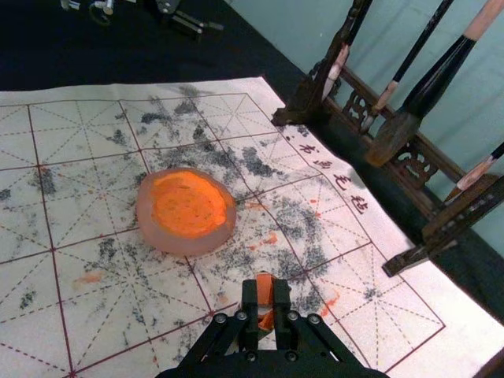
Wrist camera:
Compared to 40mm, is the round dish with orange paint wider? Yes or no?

Yes

